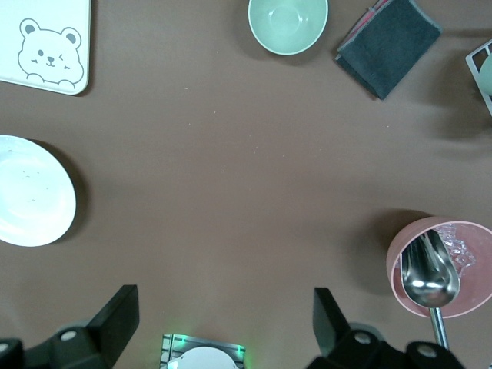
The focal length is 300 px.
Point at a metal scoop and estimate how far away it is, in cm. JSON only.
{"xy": [429, 274], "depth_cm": 55.3}
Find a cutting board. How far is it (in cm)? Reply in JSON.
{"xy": [44, 34], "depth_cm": 51.2}
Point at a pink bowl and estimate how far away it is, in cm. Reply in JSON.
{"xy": [475, 291], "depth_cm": 56.7}
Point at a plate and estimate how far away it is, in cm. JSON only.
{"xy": [38, 203], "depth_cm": 59.8}
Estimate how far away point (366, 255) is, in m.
0.623
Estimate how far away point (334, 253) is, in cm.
62.3
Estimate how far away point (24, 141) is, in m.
0.535
